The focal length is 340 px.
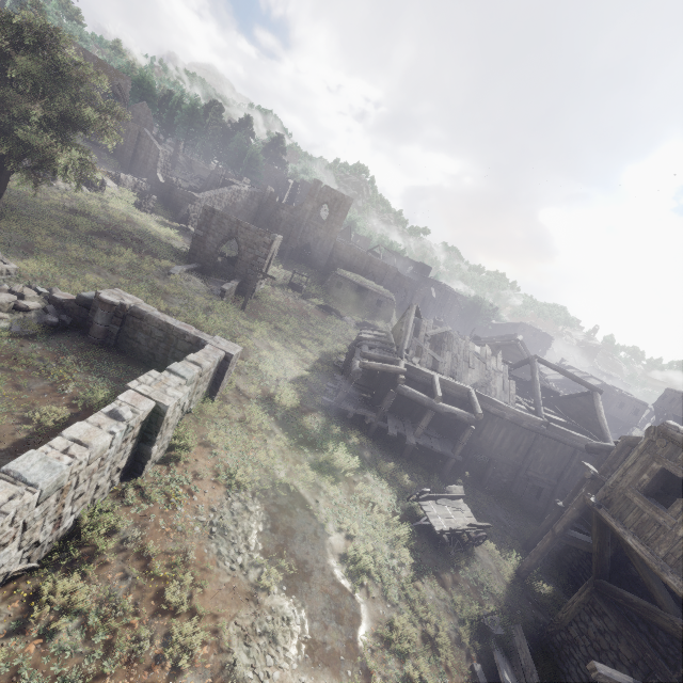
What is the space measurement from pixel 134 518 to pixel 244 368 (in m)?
9.50

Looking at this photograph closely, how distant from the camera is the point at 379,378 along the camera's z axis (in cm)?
2270

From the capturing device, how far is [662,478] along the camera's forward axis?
916 cm

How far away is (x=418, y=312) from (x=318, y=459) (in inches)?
540

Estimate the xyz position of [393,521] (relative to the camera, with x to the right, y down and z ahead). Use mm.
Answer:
(2035, 7072, 13430)

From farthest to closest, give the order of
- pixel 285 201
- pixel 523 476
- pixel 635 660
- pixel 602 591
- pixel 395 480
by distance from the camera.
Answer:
1. pixel 285 201
2. pixel 523 476
3. pixel 395 480
4. pixel 602 591
5. pixel 635 660

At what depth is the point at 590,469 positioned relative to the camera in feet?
42.5

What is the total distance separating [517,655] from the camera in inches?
423

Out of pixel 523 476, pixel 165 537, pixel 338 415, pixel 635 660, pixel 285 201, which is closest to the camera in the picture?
pixel 165 537

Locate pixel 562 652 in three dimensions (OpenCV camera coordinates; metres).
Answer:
(7.28, 10.23, 11.23)

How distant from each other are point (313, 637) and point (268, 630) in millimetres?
1214

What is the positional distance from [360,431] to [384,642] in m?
9.68

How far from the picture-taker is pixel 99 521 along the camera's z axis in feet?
26.1

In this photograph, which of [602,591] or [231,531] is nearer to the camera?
[231,531]

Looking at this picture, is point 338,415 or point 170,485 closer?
point 170,485

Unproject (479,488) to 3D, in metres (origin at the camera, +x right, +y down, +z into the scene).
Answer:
(8.29, 8.80, 20.48)

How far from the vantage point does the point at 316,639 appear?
27.7 feet

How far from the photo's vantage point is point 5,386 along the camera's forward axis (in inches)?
397

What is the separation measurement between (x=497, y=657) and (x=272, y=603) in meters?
6.85

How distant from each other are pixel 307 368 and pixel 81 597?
16512 mm

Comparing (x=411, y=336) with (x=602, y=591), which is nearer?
(x=602, y=591)

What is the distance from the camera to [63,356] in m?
12.3

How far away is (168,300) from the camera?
19.9 metres
